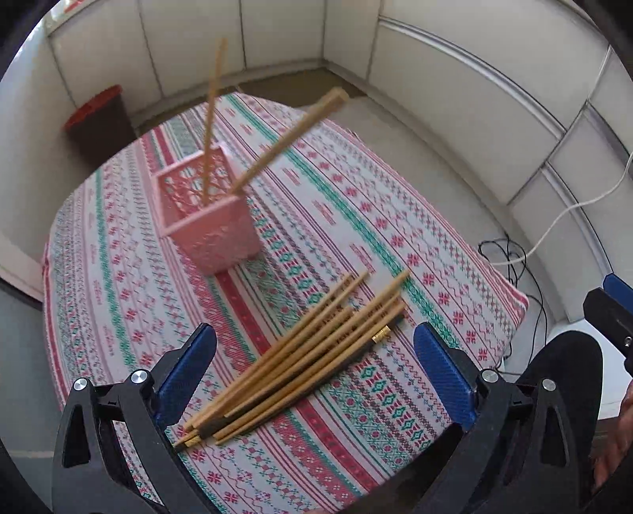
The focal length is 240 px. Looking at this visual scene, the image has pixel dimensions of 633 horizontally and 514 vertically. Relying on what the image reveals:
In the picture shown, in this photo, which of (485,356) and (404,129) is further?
(404,129)

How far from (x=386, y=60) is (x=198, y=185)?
0.877 m

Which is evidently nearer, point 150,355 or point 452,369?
point 452,369

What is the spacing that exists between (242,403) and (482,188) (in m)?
0.826

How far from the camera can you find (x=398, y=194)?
0.998 ft

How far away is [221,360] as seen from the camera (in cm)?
20.9

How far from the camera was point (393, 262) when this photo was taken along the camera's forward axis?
26.2cm

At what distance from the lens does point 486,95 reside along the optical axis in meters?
0.421

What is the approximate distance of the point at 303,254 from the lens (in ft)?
0.856

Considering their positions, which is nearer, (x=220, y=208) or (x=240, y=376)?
(x=220, y=208)

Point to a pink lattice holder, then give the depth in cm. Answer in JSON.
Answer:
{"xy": [207, 216], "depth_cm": 16.4}

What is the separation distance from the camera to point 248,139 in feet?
1.127

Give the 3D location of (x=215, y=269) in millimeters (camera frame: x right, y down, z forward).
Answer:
(-105, 11, 239)

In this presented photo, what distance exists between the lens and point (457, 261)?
0.868 feet

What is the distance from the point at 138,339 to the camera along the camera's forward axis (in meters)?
0.206

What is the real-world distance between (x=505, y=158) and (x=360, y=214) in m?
0.550

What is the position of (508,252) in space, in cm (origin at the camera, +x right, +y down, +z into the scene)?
(59.2, -1.7, 58.1)

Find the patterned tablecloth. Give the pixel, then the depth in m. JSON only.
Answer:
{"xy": [356, 205], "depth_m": 0.293}

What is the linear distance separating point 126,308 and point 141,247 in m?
0.081
